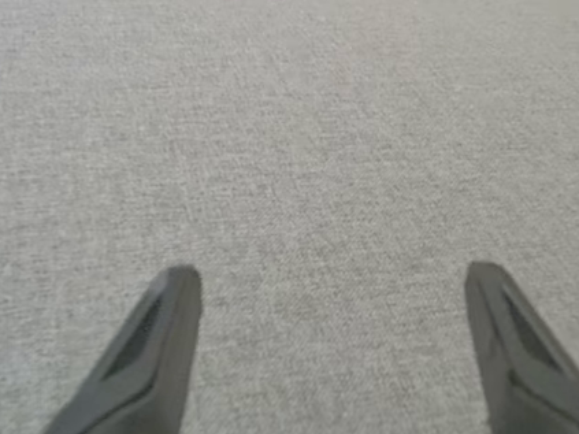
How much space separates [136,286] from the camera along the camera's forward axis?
14.9 cm

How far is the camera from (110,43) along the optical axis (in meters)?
0.233

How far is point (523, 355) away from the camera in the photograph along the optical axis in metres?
0.083

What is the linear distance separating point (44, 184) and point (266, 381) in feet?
0.256

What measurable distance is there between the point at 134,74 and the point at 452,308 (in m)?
0.127

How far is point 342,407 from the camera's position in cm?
13.3

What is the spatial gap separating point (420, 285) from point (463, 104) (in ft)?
0.303

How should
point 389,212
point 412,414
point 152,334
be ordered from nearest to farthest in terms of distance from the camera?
point 152,334, point 412,414, point 389,212

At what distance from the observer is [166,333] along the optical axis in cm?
8.9

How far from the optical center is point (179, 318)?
0.094 metres

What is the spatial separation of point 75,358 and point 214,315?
1.15 inches

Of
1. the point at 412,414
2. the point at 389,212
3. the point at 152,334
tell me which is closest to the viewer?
the point at 152,334

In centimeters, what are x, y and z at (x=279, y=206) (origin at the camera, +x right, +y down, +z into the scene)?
(-0.2, -0.3, 17.5)

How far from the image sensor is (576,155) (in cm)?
21.3

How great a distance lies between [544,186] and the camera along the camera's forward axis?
7.76 inches

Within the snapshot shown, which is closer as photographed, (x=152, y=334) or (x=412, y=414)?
(x=152, y=334)

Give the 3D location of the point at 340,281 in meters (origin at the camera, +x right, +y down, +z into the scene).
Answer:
(0.012, 0.015, 0.158)

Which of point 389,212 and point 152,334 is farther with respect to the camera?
point 389,212

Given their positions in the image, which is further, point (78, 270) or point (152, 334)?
point (78, 270)

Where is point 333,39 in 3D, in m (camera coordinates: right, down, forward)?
(0.017, -0.068, 0.258)

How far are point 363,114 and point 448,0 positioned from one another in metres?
0.140

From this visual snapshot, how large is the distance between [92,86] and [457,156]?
4.47 inches

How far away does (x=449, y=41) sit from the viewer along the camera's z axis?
0.271 metres
